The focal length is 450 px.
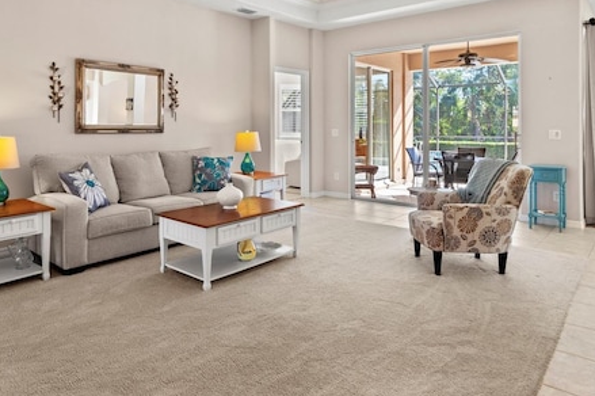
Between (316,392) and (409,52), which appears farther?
(409,52)

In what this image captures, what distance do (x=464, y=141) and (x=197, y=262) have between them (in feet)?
15.7

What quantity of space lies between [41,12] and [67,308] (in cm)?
309

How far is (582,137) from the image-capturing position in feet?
19.3

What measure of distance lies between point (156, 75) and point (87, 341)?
3.79 m

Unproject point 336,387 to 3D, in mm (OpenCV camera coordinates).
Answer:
(178, 895, 2225)

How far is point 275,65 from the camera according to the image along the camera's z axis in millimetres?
6995

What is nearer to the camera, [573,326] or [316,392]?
[316,392]

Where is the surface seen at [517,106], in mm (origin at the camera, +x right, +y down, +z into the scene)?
(2886, -1225, 6316)

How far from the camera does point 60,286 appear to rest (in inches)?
135

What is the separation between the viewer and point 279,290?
136 inches

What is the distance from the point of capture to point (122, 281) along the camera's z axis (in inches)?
140

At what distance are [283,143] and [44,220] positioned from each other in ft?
19.5

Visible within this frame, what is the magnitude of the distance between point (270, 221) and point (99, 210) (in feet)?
5.18

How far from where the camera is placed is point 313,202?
7.46 metres

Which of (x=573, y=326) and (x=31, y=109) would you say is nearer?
(x=573, y=326)

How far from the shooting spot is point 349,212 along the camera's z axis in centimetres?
674

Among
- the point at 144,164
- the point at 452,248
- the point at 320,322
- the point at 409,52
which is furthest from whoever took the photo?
the point at 409,52

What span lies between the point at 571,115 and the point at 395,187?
3452mm

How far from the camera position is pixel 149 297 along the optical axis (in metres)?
3.25

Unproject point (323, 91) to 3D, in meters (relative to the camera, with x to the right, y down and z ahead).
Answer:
(0.43, -1.88, 8.01)

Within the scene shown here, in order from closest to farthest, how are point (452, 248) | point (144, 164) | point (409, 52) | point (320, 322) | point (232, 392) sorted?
point (232, 392), point (320, 322), point (452, 248), point (144, 164), point (409, 52)

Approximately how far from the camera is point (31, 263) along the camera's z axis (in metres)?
3.72
